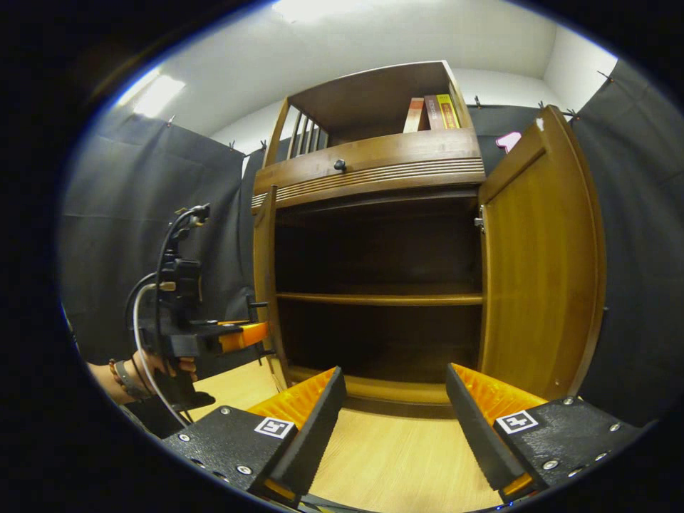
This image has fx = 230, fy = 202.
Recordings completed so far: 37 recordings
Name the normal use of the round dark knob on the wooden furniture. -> Pulling a drawer open
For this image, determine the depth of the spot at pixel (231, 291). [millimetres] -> The camera is 1184 millimeters from the spot at pixel (231, 291).
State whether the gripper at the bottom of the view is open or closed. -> Open
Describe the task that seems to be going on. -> Someone seems to be using hand-held grippers to open or close the doors of a wooden cabinet.
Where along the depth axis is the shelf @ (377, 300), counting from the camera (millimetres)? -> 445 millimeters from the camera.
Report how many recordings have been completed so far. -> 37 recordings have been completed so far.
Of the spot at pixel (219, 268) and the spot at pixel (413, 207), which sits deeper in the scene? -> The spot at pixel (219, 268) is further away.
